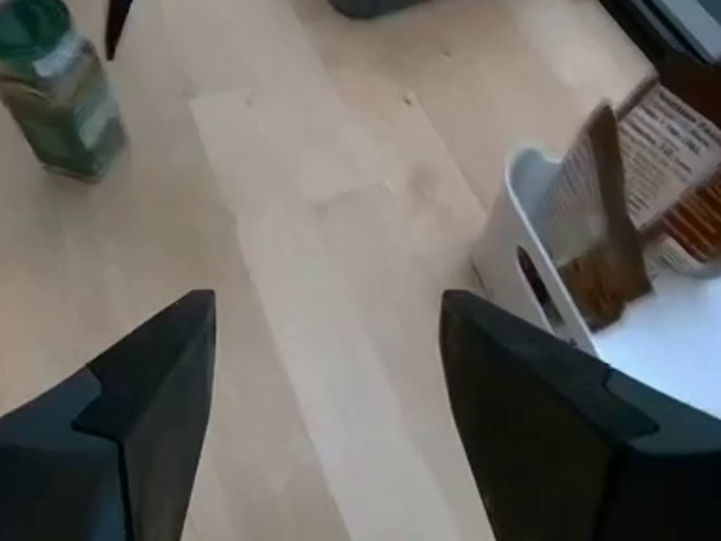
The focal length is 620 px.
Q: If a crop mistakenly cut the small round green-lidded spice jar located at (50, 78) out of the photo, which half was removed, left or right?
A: left
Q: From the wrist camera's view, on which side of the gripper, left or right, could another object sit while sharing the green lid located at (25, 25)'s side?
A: left
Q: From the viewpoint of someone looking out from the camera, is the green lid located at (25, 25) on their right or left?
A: left
